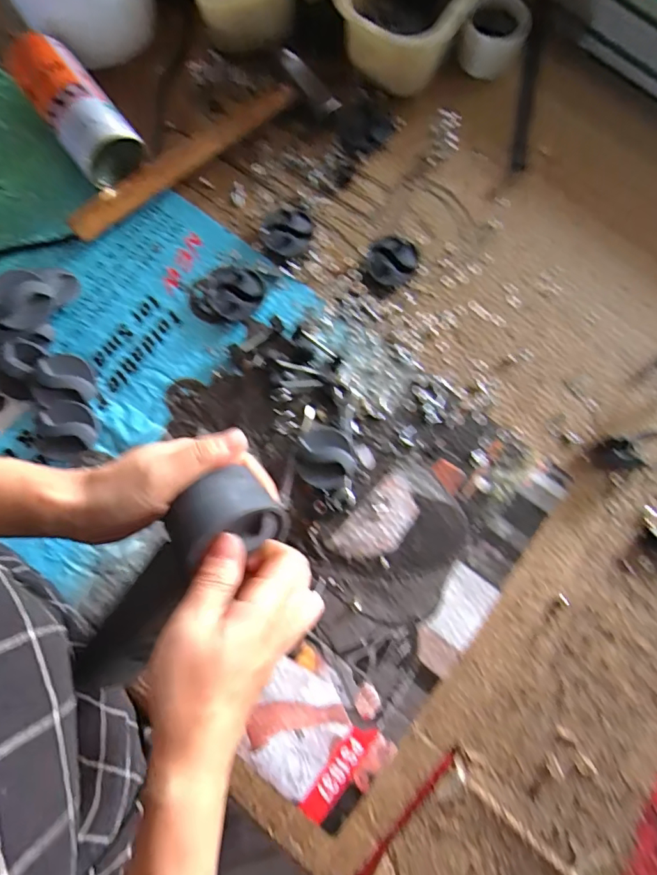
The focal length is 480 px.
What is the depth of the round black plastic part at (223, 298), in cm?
49.2
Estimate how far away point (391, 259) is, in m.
0.497
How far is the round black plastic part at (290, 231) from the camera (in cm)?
51.0
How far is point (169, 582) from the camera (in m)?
0.276
